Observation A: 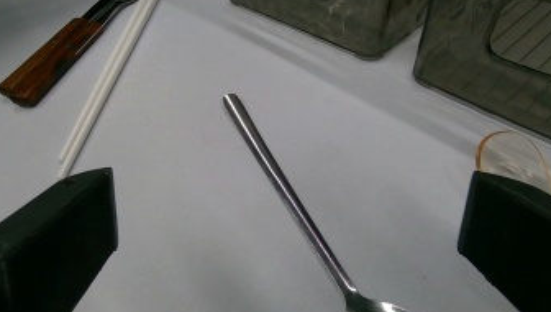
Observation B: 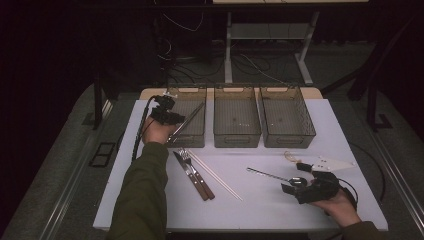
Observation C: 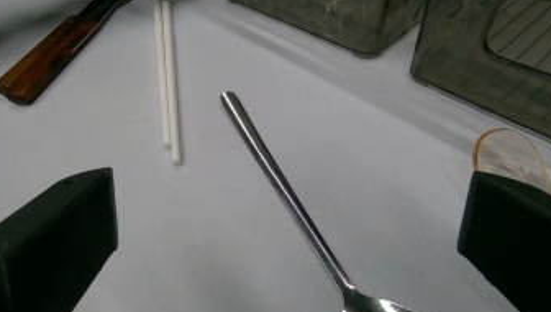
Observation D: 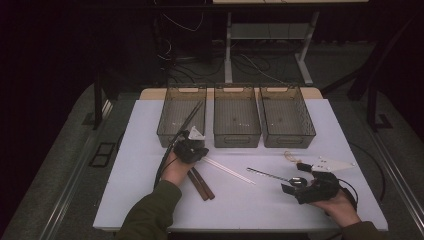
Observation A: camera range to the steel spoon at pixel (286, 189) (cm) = 16.9
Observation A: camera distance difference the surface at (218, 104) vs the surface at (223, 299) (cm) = 7.6
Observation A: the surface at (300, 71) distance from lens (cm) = 22.7
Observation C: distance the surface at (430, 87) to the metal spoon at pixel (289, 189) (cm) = 10.3
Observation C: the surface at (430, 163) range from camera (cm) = 17.2
